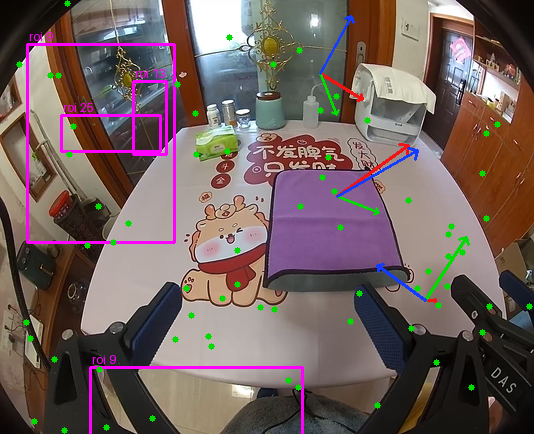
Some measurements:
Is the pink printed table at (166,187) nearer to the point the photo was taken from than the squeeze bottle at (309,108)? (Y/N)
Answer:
Y.
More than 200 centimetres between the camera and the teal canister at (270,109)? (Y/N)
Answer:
N.
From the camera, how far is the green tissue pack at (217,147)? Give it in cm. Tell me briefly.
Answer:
Estimated at 60.6 centimetres.
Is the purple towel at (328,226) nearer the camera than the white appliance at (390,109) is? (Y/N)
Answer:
Y.
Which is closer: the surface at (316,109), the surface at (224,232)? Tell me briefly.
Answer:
The surface at (224,232), it seems.
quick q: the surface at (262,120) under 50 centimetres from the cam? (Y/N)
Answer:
N.
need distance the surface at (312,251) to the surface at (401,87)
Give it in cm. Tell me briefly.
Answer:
About 63.2 centimetres.
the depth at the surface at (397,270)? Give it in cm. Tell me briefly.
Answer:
About 33.6 centimetres.
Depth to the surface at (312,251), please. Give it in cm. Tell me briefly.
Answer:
Maybe 40.2 centimetres.
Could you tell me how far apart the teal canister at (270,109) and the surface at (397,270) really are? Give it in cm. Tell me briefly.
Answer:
Just about 65.0 centimetres.
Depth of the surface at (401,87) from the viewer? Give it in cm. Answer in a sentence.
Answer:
That's 45.3 centimetres.
